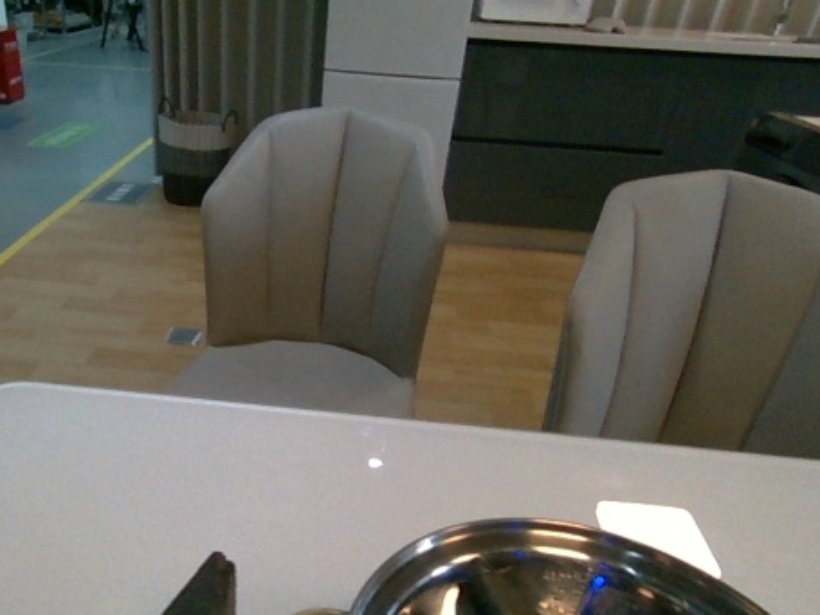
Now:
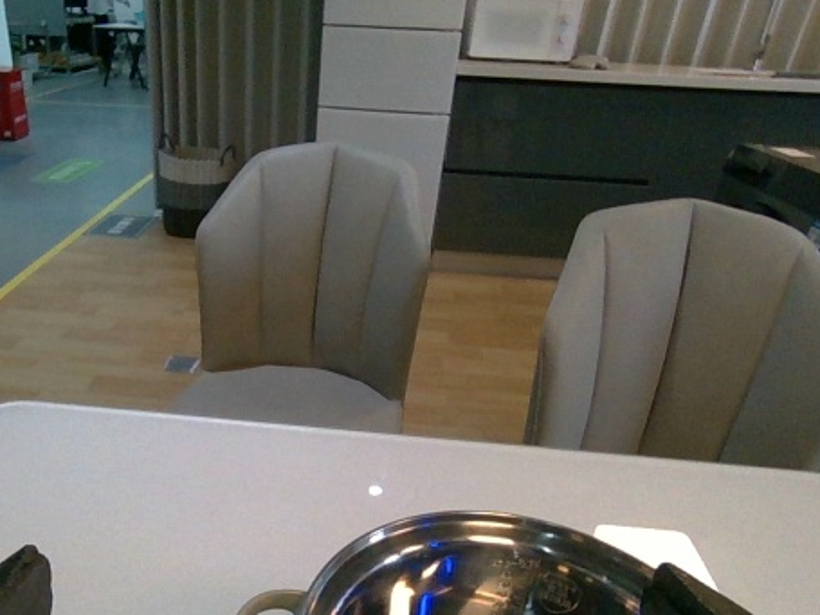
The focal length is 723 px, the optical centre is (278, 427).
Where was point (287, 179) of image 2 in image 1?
[298, 146]
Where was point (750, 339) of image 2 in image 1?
[783, 320]
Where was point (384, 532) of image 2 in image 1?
[433, 541]
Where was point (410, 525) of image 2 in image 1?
[462, 533]
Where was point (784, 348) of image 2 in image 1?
[819, 330]
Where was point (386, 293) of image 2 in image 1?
[399, 266]
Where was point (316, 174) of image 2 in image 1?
[327, 141]
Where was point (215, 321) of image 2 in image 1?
[221, 295]
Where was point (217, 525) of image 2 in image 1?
[233, 519]
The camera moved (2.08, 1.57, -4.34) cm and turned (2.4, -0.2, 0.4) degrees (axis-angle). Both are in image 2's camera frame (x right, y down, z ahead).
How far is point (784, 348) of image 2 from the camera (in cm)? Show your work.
Same point in image 1: (819, 330)
Lens distortion: small
With the camera's turn undone = (819, 330) rotated by (-2.4, 0.2, -0.4) degrees = (820, 357)
Shift in x = 820 − 784 = 36 px
Pixels from centre = 820 − 278 = 542 px
Depth = (focal length × move right − pixels from centre × move ahead) ÷ shift = (723 × 2.08 − 542 × (-4.34)) ÷ 36 = (1503.84 − (-2352.28)) ÷ 36 = 3856.12 ÷ 36 = 107.1 cm
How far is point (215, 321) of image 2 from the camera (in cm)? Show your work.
Same point in image 1: (221, 295)
Lens distortion: small
With the camera's turn undone = (221, 295) rotated by (-2.4, 0.2, -0.4) degrees = (223, 326)
Shift in x = 223 − 215 = 8 px, too small to triangulate
Depth ≈ 151.8 cm
